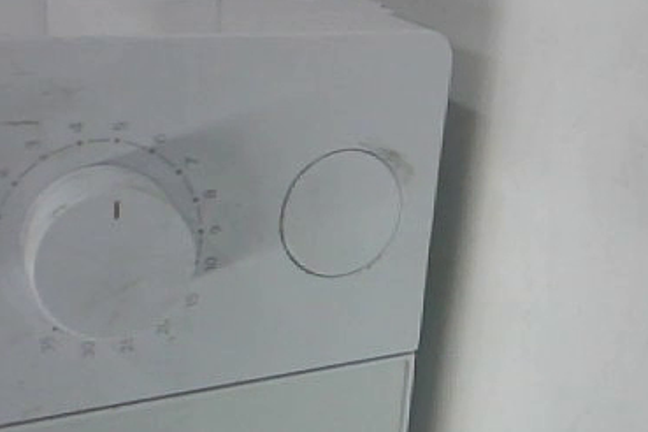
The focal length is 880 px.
Operator: Width of the round button at <341, 213> greater than 2cm? Yes or no? Not visible? Then just say can't see it.
Robot: Yes.
